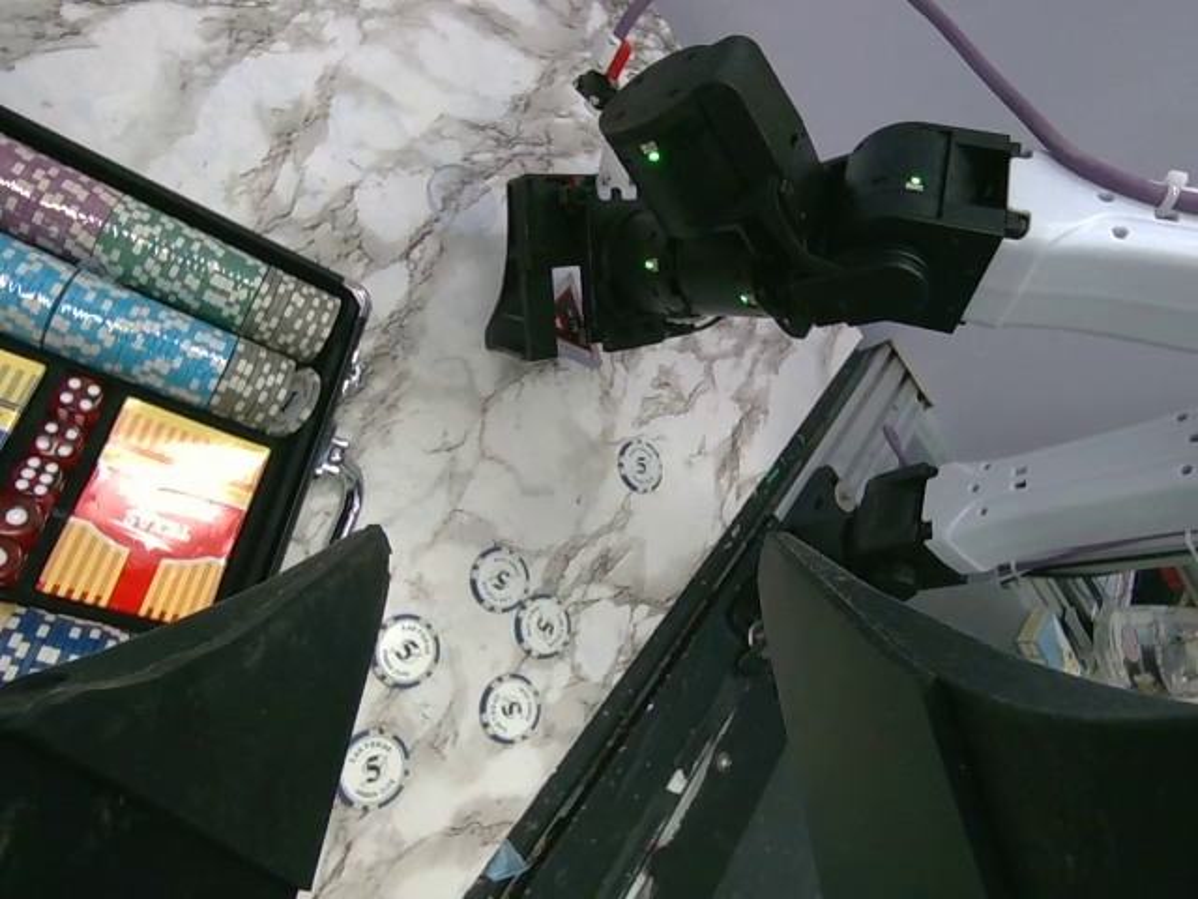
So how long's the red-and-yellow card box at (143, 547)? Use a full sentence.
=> The longest side of the red-and-yellow card box at (143, 547) is approximately 8.9 cm.
